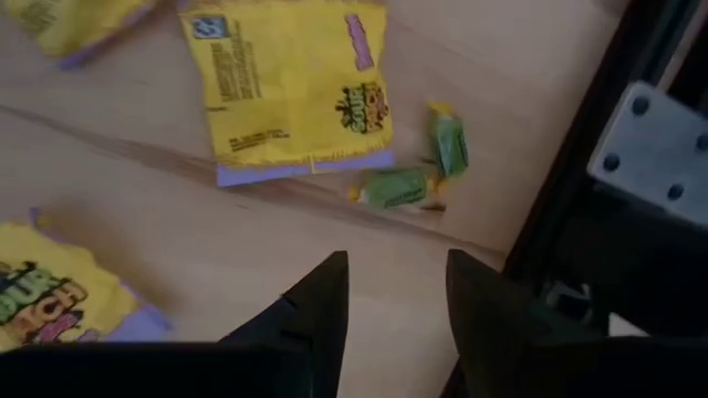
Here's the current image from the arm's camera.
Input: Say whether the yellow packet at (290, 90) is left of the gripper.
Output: yes
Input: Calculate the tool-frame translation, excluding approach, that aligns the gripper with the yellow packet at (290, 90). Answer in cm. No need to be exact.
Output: left 4 centimetres, then up 5 centimetres
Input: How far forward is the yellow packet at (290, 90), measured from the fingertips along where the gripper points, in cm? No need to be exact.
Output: 6 centimetres
